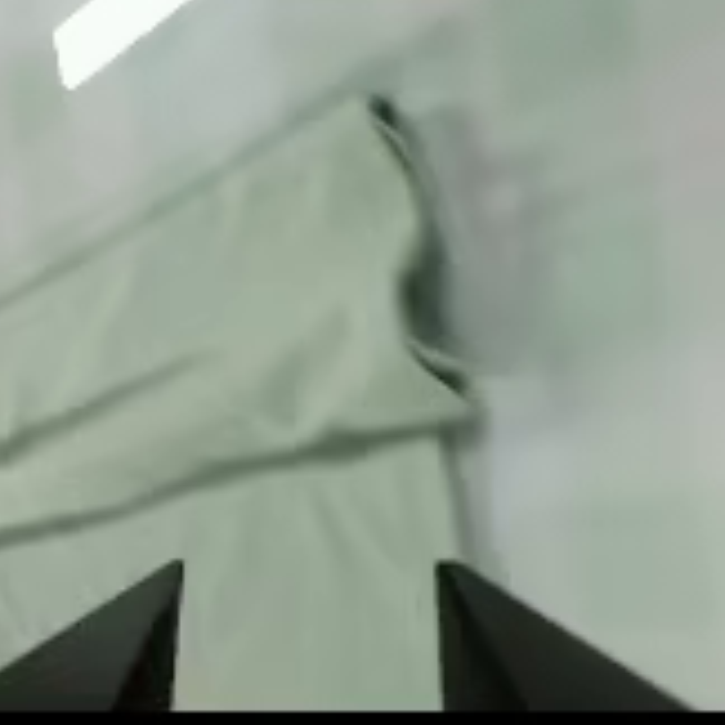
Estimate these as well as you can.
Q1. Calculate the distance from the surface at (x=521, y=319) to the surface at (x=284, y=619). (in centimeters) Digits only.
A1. 16.3

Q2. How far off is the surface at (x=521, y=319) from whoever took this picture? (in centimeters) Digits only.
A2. 31.7

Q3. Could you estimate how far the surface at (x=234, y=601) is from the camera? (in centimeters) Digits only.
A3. 42.1

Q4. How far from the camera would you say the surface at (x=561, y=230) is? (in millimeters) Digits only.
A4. 305

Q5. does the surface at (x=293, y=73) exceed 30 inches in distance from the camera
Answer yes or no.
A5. no

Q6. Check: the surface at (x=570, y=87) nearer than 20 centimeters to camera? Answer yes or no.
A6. no

